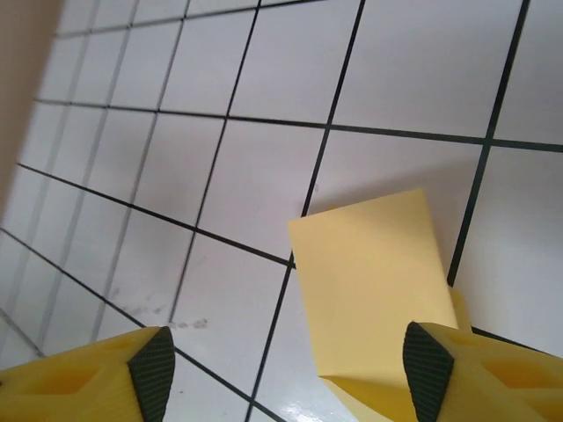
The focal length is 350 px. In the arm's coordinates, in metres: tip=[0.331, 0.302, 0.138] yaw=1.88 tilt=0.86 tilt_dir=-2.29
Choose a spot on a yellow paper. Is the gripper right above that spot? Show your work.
Yellow paper: pixel (370, 280)
Going straight down, the gripper lands at: (396, 320)
Offset right in the picture ≈ -0.010 m
Offset up in the picture ≈ 0.020 m
Picture right, in the arm's axes = (cos(yaw), sin(yaw)) = (cos(1.88), sin(1.88)) = (-0.304, 0.953)
Picture up, in the arm's axes = (-sin(yaw), cos(yaw)) = (-0.953, -0.304)
Move = offset right × picture right + offset up × picture up = -0.010 × (-0.304, 0.953) + 0.020 × (-0.953, -0.304) = (-0.016, -0.016) m
Target = tip + move = (0.331, 0.302) + (-0.016, -0.016) = (0.315, 0.286) m
Length of the move = √((-0.016)² + (-0.016)²) = 0.023 m
Lined up (within 0.02 m)? 0.023 ≥ 0.02, so no
